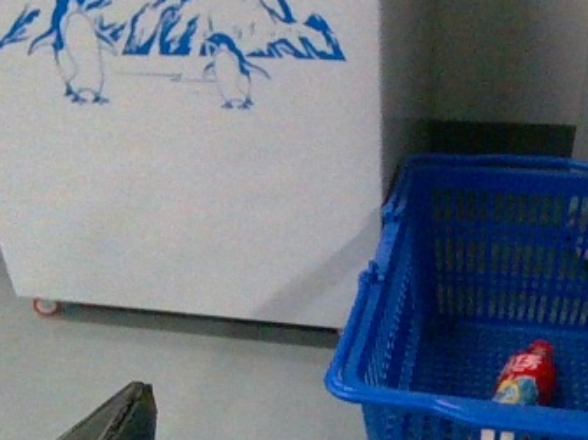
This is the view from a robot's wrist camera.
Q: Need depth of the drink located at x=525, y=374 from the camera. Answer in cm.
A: 76.2 centimetres
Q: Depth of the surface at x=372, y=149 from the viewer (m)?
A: 0.767 metres
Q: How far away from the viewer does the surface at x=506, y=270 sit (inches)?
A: 34.6 inches
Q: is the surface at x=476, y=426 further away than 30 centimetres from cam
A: yes
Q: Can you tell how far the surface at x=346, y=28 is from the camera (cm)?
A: 70.5 centimetres
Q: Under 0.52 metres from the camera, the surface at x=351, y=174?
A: no
